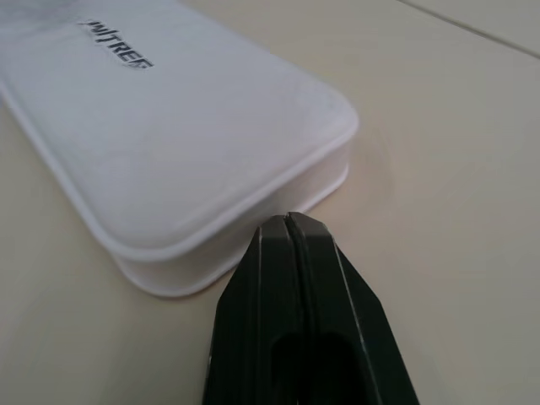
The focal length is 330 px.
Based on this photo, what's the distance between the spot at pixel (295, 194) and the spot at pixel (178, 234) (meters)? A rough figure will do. Straight line: 0.04 metres.
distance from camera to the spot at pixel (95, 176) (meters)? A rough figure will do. It's roughly 0.09 metres from the lens.
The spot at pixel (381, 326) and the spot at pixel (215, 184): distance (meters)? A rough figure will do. approx 0.05 metres
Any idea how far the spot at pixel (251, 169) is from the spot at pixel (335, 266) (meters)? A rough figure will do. roughly 0.03 metres
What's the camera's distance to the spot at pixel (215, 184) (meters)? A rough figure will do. It's 0.08 metres away.
